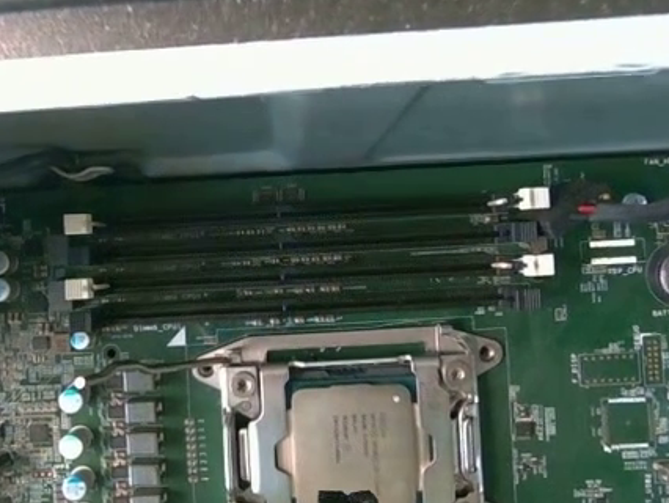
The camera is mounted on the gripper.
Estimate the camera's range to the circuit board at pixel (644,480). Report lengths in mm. 220 millimetres
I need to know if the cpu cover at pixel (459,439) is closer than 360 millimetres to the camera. Yes
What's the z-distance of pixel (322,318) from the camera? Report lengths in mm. 209 millimetres
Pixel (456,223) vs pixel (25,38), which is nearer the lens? Pixel (25,38)
